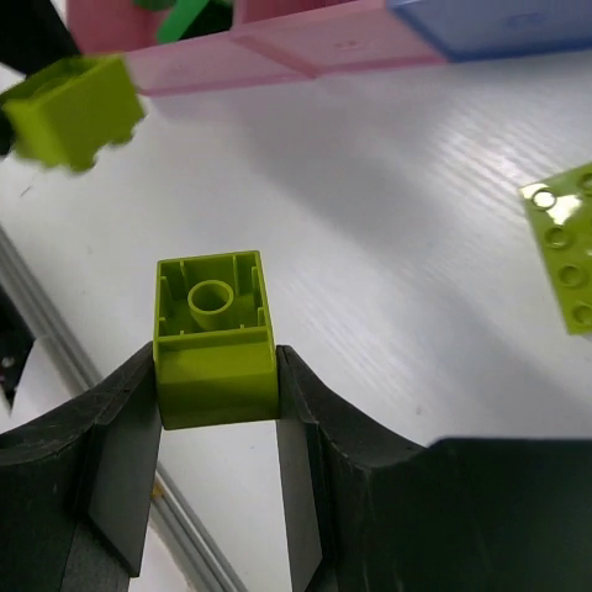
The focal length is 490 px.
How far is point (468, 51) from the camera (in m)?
0.213
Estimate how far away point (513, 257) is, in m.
0.219
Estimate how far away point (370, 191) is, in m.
0.261
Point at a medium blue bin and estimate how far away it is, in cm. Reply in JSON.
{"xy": [468, 30], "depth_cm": 18.9}
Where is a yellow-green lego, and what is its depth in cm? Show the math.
Location: (78, 105)
Edges: (16, 137), (135, 90)
Apparent span = sqrt((135 - 16)^2 + (137 - 90)^2) = 128 px
Actual span ≈ 3.6 cm
Distance from the camera = focal length * actual span / apparent span = 490 * 3.6 / 128 = 13.8 cm
